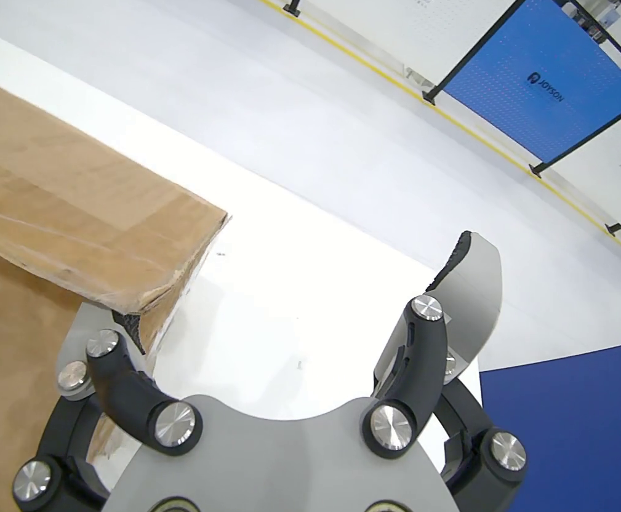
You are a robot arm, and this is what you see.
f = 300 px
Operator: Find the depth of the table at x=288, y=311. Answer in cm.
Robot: 37 cm
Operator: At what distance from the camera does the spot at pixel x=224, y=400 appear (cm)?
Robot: 30 cm
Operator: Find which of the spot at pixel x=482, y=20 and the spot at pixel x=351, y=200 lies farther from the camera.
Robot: the spot at pixel x=482, y=20
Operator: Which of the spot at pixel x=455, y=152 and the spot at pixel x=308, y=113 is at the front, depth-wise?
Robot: the spot at pixel x=308, y=113
